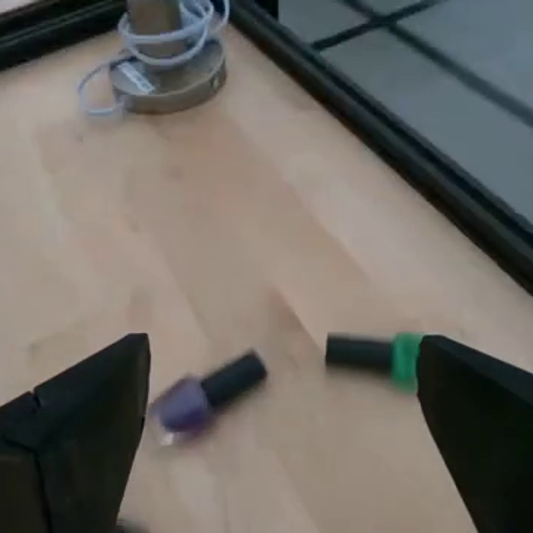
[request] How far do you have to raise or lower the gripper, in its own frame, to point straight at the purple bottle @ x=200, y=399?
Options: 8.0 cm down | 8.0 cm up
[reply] 8.0 cm down
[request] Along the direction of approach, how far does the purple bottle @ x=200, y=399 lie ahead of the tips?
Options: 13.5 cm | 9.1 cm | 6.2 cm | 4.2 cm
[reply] 9.1 cm
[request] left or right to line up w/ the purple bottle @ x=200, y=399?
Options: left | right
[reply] left
